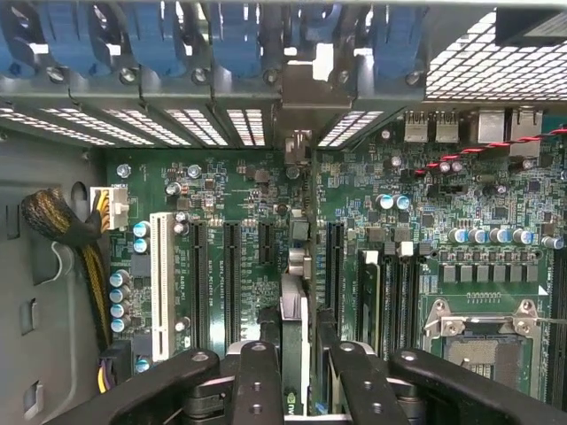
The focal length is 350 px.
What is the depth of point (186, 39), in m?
0.093
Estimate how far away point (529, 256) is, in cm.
21.6
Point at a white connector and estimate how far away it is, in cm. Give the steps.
Position in the image: (162, 221)
Opposite edges: (151, 286), (174, 286)
Size in pixels = 174 - 151 = 23 px
Real size ≈ 1.3 cm
Distance = focal length × real size / size in pixels = 350 × 1.3 / 23 = 19.8 cm
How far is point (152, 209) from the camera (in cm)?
20.8
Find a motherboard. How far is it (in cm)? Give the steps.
Position in the image: (434, 257)
Opposite edges: (110, 233), (553, 263)
Size in pixels = √((553 - 110)² + (263 - 233)²) = 444 px
Real size ≈ 27.4 cm
Distance = focal length × real size / size in pixels = 350 × 27.4 / 444 = 21.6 cm
